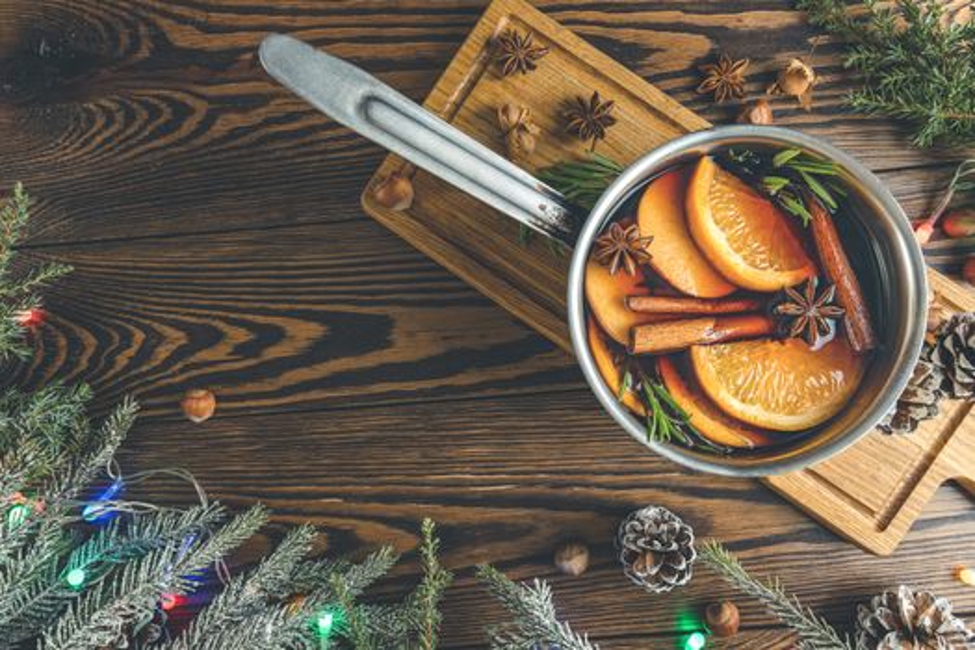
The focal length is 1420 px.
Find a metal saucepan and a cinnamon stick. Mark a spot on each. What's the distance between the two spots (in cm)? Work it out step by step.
Metal saucepan: pixel (556, 220), depth ~ 62.8 cm
Cinnamon stick: pixel (842, 277), depth ~ 64.7 cm
Offset in the image plane ~ 13.3 cm
Depth offset = 64.7 - 62.8 = 1.9 cm
Straight-line distance = sqrt(offset in the image plane**2 + depth offset**2) = sqrt(13.3**2 + 1.9**2) = 13.4 cm
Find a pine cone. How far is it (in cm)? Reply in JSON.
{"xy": [957, 355], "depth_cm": 66.2}
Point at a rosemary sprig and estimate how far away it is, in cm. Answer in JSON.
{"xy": [788, 177], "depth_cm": 65.0}
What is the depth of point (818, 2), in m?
0.710
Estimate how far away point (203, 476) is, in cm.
74.9
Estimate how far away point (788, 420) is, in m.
0.639
